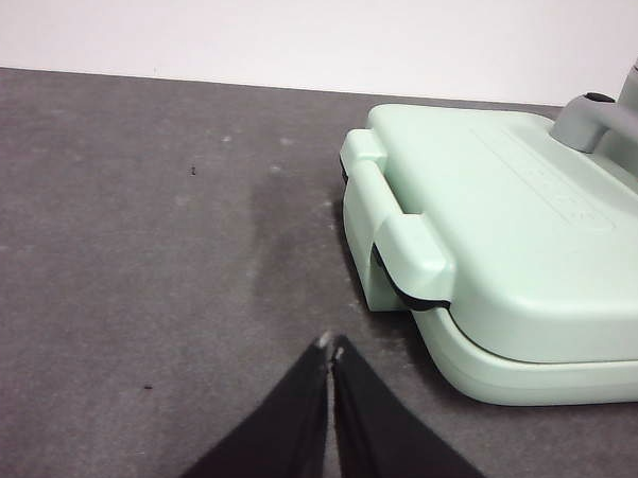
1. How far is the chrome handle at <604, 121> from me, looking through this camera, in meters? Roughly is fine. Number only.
0.31
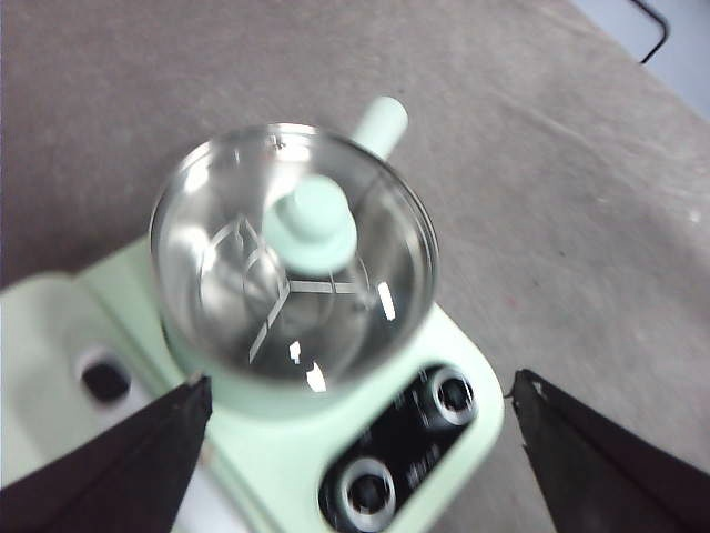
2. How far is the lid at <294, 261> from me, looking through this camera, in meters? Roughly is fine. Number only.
0.25
